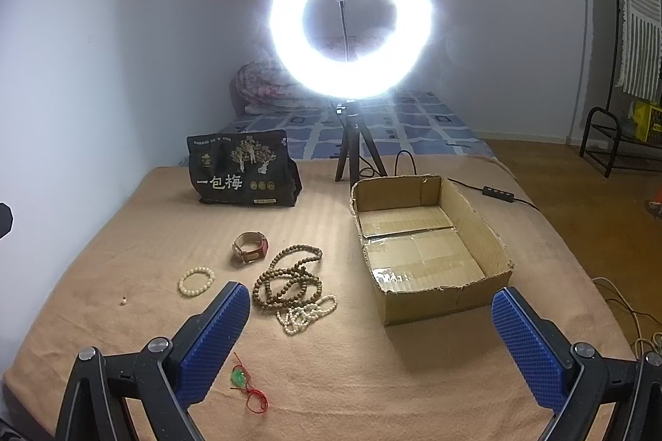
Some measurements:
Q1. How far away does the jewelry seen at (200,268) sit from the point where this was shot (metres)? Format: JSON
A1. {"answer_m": 0.400}

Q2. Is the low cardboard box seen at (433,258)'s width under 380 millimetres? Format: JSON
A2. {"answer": true}

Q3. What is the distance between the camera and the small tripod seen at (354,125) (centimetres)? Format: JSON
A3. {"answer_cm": 53.1}

